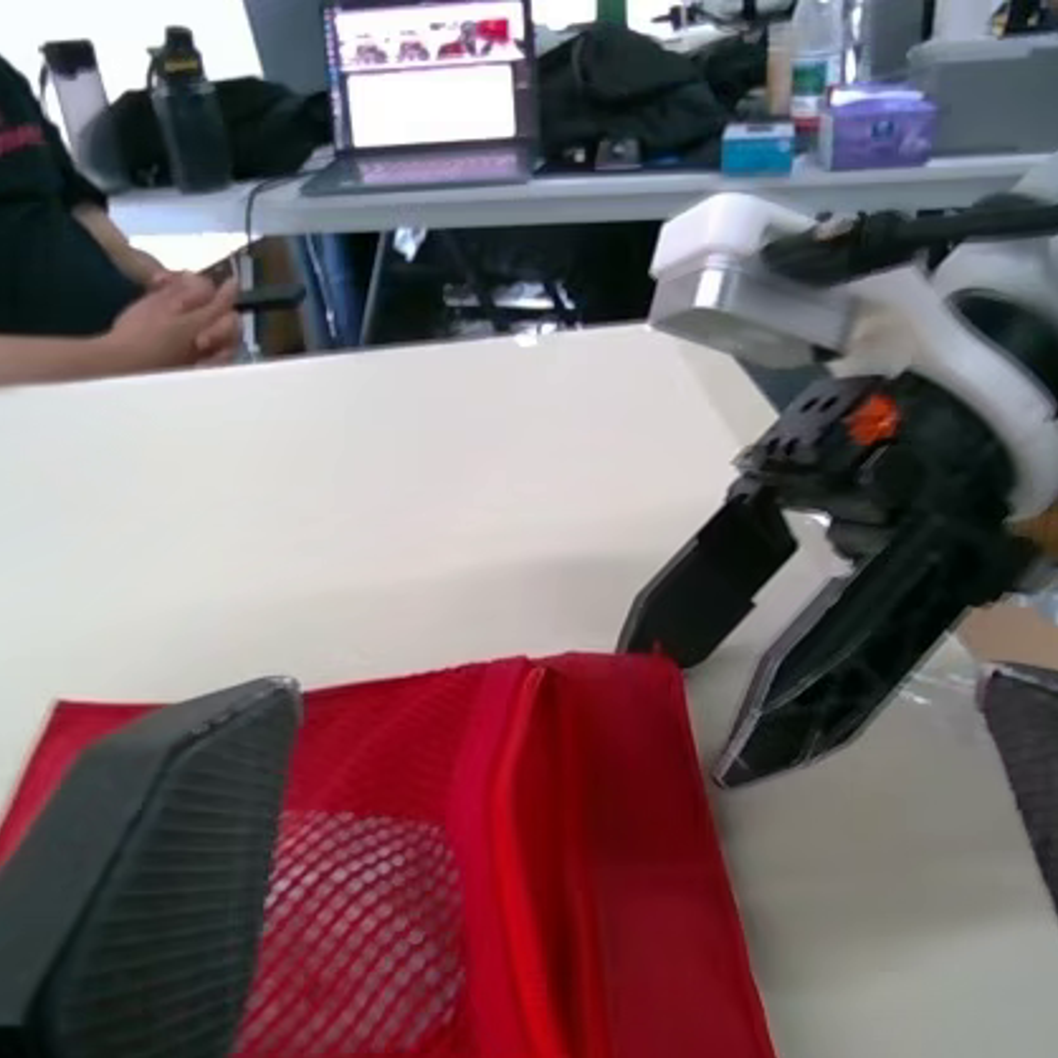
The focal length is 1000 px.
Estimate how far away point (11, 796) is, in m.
0.262
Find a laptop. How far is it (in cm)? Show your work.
Pixel: (431, 82)
Opposite edges: (330, 97), (535, 97)
Apparent span = 535 - 330 = 205 px
True span ≈ 27.7 cm
Depth = focal length * true span / apparent span = 1000 * 27.7 / 205 = 135.1 cm
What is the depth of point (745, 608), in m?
0.286
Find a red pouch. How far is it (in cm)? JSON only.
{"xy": [504, 1018], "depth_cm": 18.1}
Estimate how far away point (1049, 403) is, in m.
0.237
